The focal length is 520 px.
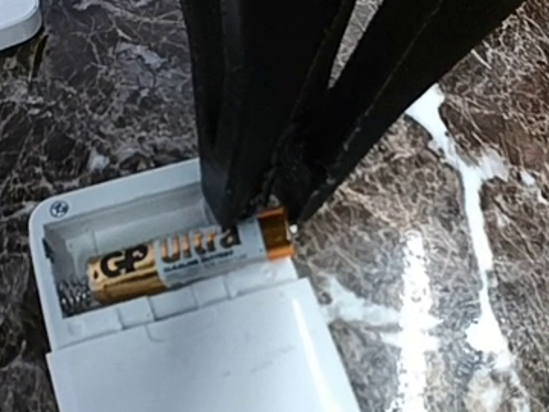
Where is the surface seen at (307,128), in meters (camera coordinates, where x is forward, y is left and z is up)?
(0.087, -0.006, 0.013)

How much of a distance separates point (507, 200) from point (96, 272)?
110 mm

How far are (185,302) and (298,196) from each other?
1.16 inches

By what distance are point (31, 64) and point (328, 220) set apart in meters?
0.096

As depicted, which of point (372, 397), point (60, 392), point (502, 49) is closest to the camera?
point (60, 392)

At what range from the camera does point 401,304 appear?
4.78 inches

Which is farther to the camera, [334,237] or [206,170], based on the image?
[334,237]

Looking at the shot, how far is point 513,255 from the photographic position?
13.2 centimetres

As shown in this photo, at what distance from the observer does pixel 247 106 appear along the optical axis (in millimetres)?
74

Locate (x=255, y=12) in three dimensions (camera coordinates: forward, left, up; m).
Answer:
(0.060, 0.002, 0.023)

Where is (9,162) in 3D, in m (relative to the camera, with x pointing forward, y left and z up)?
(0.124, 0.068, 0.012)

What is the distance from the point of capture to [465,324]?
122 millimetres

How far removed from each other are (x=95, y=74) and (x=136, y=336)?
0.081 meters

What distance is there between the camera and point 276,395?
9.2cm

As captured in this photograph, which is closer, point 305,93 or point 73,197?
point 305,93

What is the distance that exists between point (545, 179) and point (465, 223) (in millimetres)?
36

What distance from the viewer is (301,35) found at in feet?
0.212

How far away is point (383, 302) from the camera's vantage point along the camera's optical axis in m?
0.121

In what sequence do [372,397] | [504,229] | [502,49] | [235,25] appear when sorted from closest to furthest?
[235,25], [372,397], [504,229], [502,49]

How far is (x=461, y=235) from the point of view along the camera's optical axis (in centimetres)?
13.2

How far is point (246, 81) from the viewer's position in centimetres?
7.0
